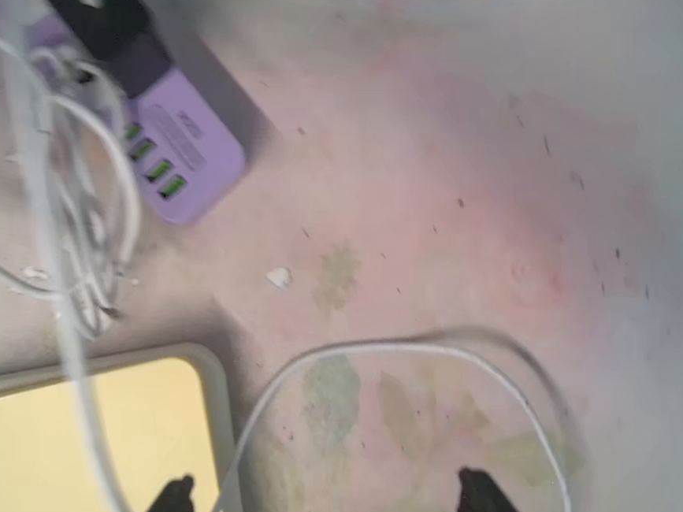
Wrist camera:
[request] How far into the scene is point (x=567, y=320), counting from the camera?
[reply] Its depth is about 312 millimeters.
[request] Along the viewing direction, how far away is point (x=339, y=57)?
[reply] Depth: 289 millimeters.
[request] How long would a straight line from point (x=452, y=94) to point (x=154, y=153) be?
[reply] I'd say 168 millimeters.
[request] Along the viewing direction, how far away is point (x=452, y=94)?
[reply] I'd say 300 millimeters.
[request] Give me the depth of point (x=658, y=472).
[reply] Depth: 321 millimeters.
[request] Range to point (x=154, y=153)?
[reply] That's 243 millimeters.
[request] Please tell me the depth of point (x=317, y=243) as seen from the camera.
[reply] 289 millimeters, roughly.
